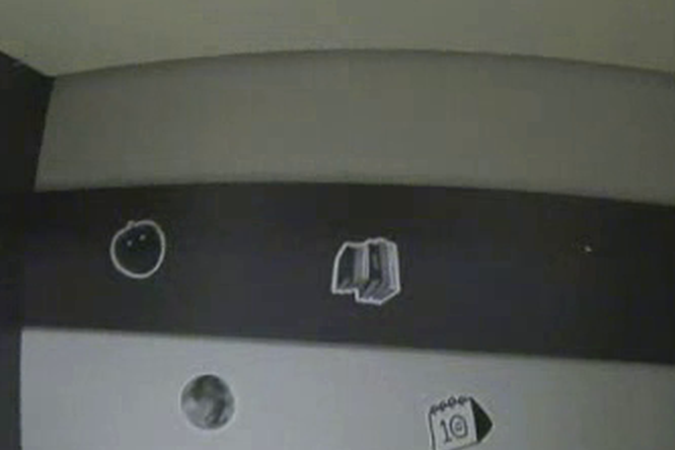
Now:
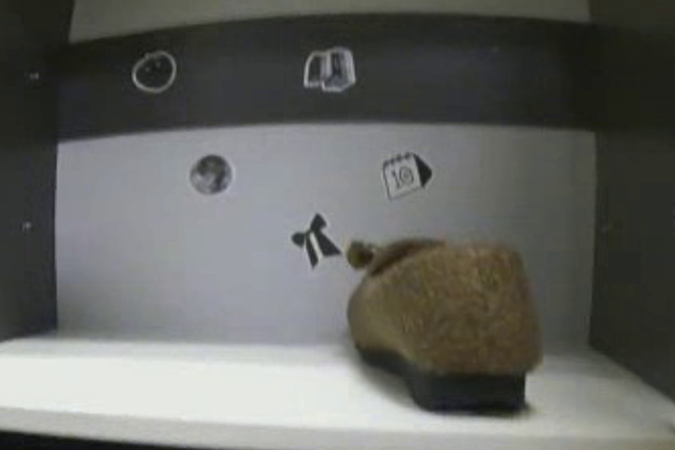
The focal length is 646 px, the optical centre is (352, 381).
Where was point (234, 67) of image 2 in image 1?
[240, 253]
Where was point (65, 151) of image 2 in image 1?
[30, 344]
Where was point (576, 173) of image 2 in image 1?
[674, 429]
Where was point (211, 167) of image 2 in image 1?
[209, 391]
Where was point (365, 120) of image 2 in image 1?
[410, 346]
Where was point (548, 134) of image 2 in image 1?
[643, 374]
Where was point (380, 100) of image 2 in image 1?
[430, 318]
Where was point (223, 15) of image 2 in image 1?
[230, 173]
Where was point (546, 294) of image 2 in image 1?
out of view
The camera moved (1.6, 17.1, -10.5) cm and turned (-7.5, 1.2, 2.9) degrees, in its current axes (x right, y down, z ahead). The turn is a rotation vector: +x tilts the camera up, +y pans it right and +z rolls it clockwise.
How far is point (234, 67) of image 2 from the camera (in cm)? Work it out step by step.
Match in image 1: (240, 253)
Lens distortion: too large to triangulate
Depth: about 51.4 cm
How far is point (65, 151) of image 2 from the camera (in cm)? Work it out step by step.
Match in image 1: (30, 344)
Lens distortion: too large to triangulate
Depth: about 54.8 cm
